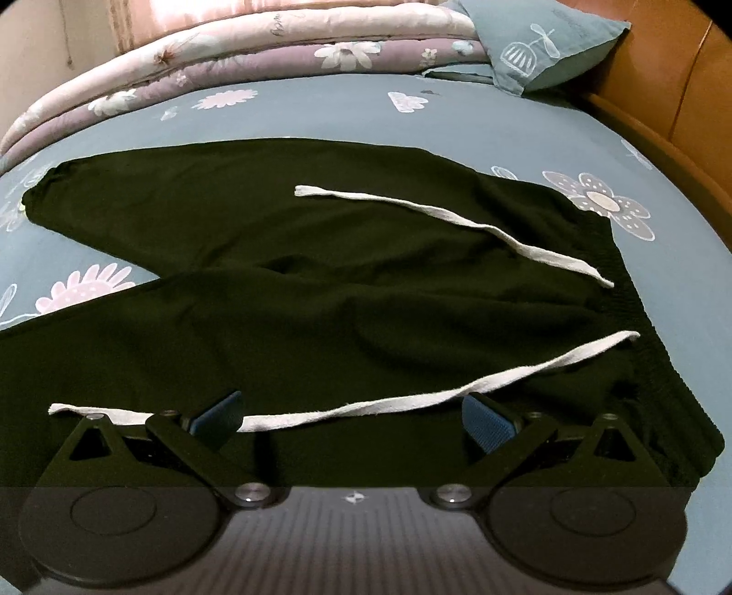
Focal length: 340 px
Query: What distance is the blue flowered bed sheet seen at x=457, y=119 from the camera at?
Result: 46.5 centimetres
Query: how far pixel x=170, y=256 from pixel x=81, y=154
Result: 59.8 centimetres
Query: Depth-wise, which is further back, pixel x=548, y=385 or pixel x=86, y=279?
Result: Pixel x=86, y=279
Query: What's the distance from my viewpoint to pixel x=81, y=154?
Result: 51.1 centimetres
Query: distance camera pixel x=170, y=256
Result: 25.7 centimetres
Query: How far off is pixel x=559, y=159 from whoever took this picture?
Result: 39.5 centimetres
